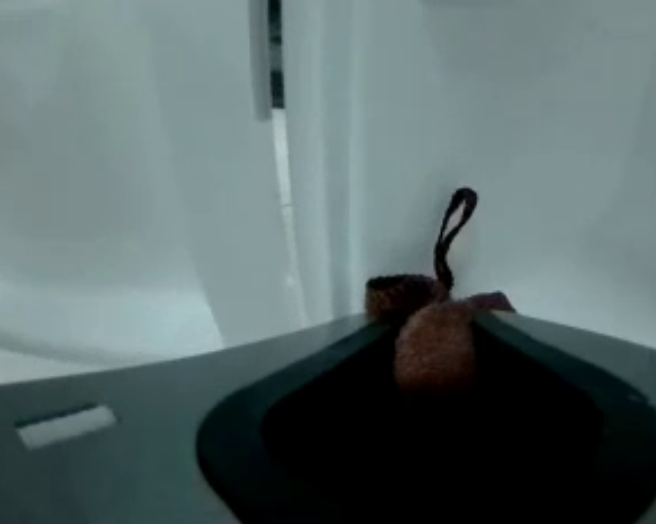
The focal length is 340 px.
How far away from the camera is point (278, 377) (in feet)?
0.263

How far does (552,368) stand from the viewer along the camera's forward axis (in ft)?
0.222

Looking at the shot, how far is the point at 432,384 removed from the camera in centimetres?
9.8

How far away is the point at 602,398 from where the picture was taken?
55mm

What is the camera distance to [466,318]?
0.099 meters

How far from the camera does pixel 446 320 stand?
0.328ft
